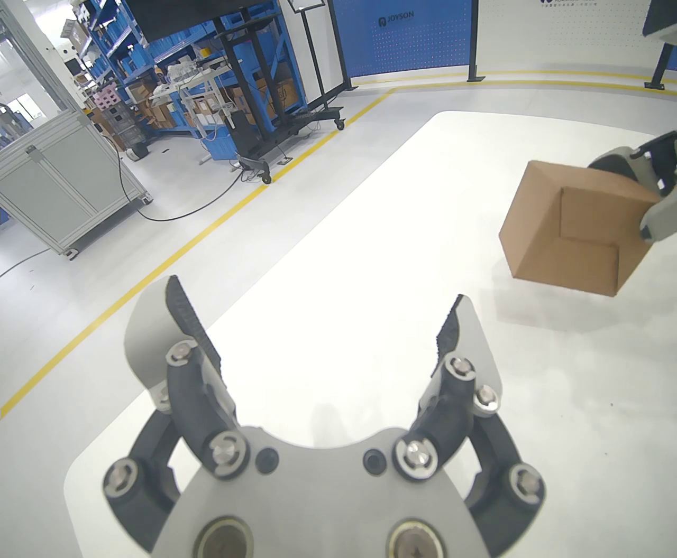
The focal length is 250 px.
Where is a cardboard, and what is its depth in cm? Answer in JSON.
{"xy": [569, 231], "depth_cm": 17.8}
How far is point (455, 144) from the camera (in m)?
0.52
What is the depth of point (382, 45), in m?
2.63
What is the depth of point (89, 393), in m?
1.14
